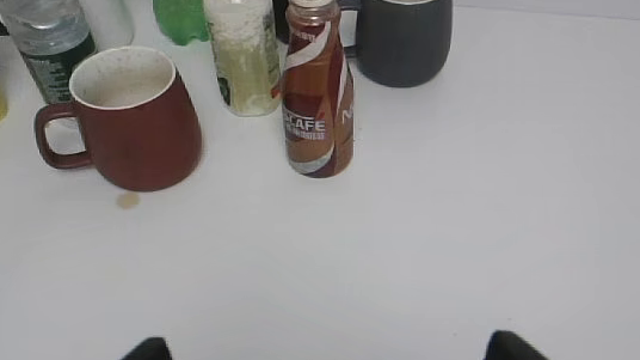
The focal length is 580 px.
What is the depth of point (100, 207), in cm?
46.5
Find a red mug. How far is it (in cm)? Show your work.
Pixel: (125, 116)
Edge pixels: (118, 48), (118, 184)
Apparent size = 184 − 48 = 136 px
Physical size ≈ 10.3 cm
Depth = focal length × physical size ÷ apparent size = 580 × 10.3 ÷ 136 = 43.9 cm
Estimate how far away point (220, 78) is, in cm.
50.3
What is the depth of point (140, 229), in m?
0.452
